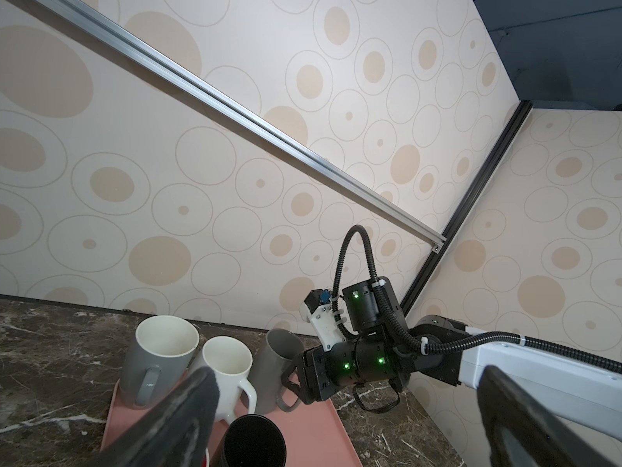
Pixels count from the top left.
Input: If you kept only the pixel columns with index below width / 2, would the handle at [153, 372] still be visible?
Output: yes
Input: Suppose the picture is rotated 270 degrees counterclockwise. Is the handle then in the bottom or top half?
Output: top
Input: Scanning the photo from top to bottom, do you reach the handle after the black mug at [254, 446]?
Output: no
